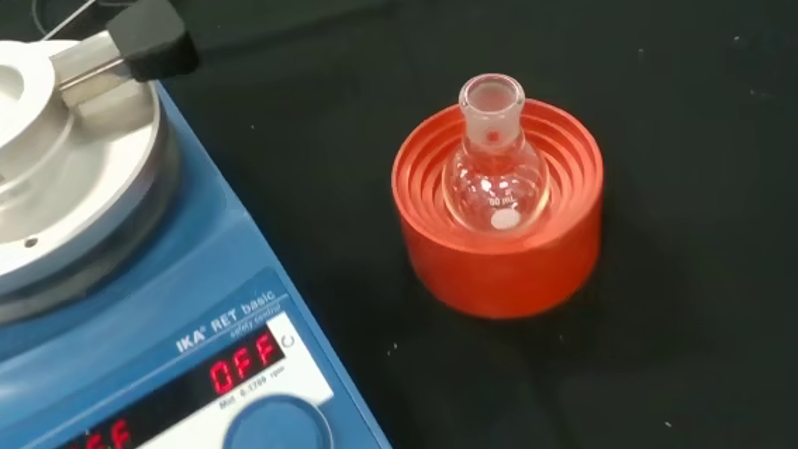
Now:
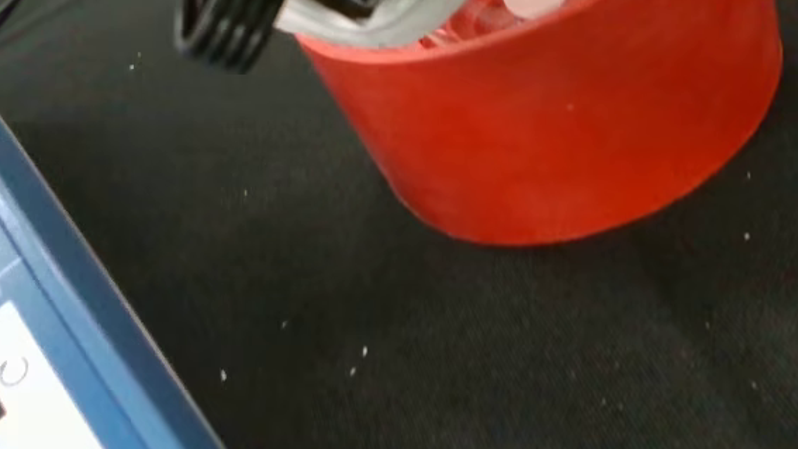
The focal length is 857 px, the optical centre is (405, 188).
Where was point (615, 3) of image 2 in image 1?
[536, 248]
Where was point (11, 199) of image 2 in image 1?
[280, 264]
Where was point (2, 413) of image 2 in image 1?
[284, 356]
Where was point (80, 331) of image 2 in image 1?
[315, 331]
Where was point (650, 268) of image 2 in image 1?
[523, 339]
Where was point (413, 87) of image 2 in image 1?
[450, 253]
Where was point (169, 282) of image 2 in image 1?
hidden
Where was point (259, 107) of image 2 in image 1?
[340, 189]
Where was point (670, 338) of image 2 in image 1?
[524, 371]
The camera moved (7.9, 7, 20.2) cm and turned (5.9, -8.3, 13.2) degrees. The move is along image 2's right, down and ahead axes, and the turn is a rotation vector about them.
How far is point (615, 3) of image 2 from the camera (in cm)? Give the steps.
Same point in image 1: (536, 248)
Lens distortion: small
Without the rotation = (536, 248) rotated by (-5.9, 8.3, -13.2) degrees = (689, 293)
Parallax in y = 293 - 3 = 290 px
Pixels from centre = 293 - 188 = 105 px
Depth = (focal length * move down - pixels from centre * move ahead) / parallax = (857 * 7 - 105 * 20.2) / 290 = (5999 - 2121) / 290 = 3878 / 290 = 13.4 cm
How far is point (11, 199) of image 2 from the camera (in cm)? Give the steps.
Same point in image 1: (280, 264)
Lens distortion: small
Without the rotation = (280, 264) rotated by (-5.9, 8.3, -13.2) degrees = (434, 365)
Parallax in x = 434 - 11 = 423 px
Pixels from centre = 434 - 405 = 29 px
Depth = (focal length * move right - pixels from centre * move ahead) / parallax = (857 * 7.9 - 29 * 20.2) / 423 = (6770.3 - 585.8) / 423 = 6184.5 / 423 = 14.6 cm
